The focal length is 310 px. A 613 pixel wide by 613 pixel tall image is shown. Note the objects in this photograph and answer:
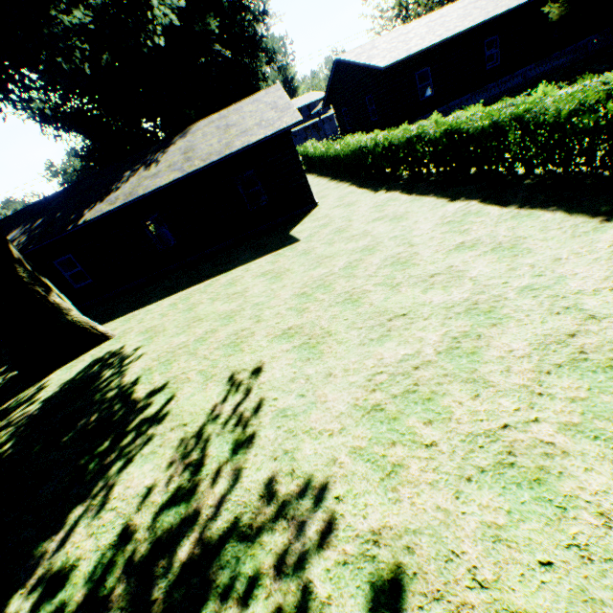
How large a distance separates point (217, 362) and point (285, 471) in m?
3.18

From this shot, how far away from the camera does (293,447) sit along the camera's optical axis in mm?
3777

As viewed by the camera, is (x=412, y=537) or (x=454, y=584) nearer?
(x=454, y=584)

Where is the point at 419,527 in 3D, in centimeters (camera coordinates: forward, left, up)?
(261, -96, -188)

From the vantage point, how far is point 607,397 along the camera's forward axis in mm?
2875

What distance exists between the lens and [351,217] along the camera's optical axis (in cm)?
1105

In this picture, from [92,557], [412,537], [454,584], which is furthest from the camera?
[92,557]

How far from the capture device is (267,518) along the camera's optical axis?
3.17 metres

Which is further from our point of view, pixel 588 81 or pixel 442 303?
pixel 588 81

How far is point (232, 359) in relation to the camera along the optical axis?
6.08m

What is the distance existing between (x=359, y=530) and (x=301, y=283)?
5.77 m

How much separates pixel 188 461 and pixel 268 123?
1340 centimetres

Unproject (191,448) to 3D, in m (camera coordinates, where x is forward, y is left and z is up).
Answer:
(4.45, 1.68, -2.07)

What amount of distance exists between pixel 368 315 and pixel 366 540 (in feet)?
11.4

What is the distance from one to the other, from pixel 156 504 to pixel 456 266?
19.7ft

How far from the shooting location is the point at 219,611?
105 inches

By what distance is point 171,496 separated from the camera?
12.7 ft

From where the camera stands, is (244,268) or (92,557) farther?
(244,268)

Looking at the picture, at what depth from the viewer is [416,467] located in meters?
3.02

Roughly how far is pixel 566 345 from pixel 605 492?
65.6 inches

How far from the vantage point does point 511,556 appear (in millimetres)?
2244

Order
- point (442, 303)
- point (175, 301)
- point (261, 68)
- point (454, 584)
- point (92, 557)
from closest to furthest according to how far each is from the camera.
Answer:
point (454, 584) < point (92, 557) < point (442, 303) < point (175, 301) < point (261, 68)

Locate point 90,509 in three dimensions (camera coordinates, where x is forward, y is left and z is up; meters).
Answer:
(4.23, 2.98, -2.80)
